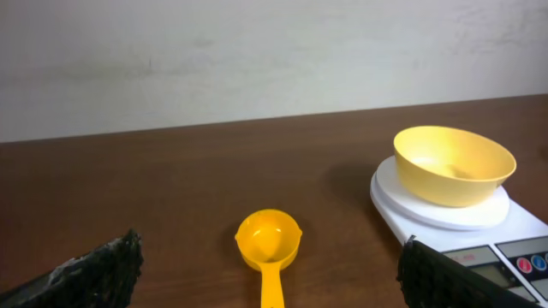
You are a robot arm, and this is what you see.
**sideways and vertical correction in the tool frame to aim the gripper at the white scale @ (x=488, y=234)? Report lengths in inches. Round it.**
right by 9 inches, down by 5 inches

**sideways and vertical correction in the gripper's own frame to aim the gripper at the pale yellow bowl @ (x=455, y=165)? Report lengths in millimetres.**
right by 237 millimetres, down by 98 millimetres

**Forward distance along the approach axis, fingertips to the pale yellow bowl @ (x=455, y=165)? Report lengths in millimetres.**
246 millimetres

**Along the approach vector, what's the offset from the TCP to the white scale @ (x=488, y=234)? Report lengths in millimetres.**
150 millimetres

